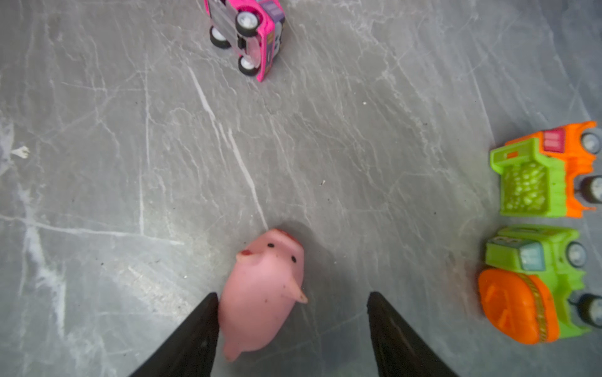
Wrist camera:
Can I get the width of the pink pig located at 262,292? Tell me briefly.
Close to 2.9 centimeters.
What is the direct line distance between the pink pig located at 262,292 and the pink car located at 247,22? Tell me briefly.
Roughly 11.0 centimeters.
